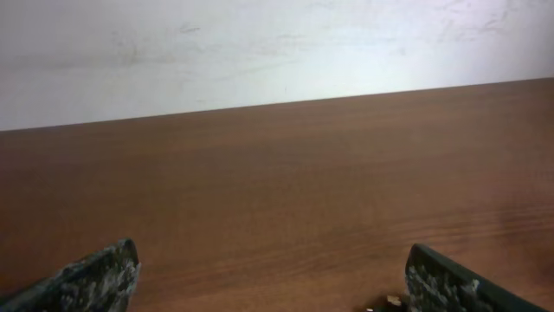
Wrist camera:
The surface at x=331, y=106 lies at roughly 628 mm from the camera.
Given the surface at x=406, y=115 and the surface at x=72, y=172, the farther one from the lens is the surface at x=406, y=115.
From the lens, the surface at x=86, y=148 is about 513 mm away.
From the viewpoint of this photo, the surface at x=284, y=132 is 544 mm away.
From the viewpoint of this photo, the surface at x=189, y=207 is 387 mm away.
In this image, the depth of the surface at x=54, y=100 is roughly 564 mm.
